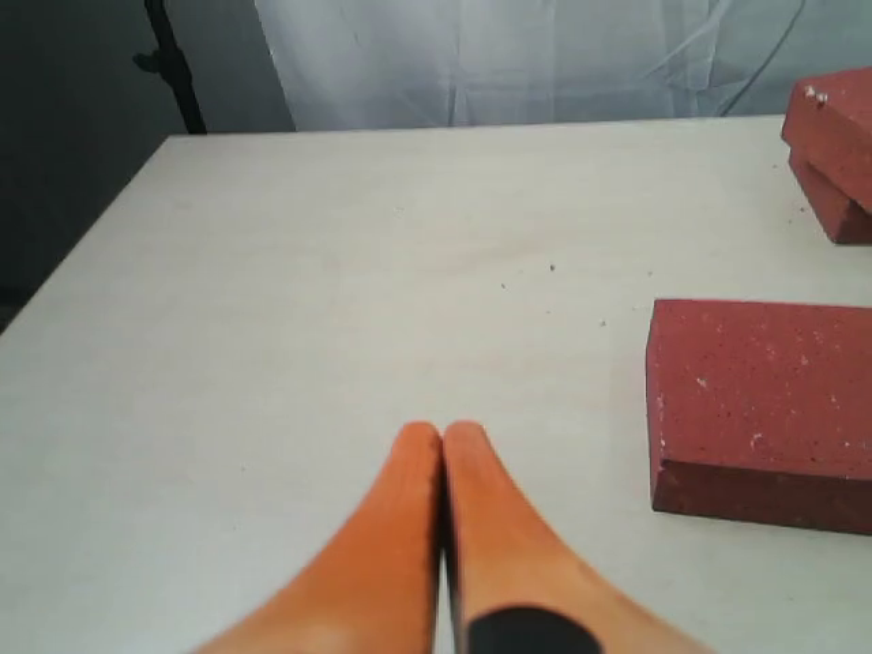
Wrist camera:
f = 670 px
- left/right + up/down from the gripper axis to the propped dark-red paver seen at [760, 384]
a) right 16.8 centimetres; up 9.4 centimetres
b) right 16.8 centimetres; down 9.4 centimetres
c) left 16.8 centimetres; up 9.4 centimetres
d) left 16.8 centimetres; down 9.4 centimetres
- b)
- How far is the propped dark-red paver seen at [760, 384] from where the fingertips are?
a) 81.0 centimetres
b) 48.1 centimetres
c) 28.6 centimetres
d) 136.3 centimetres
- c)
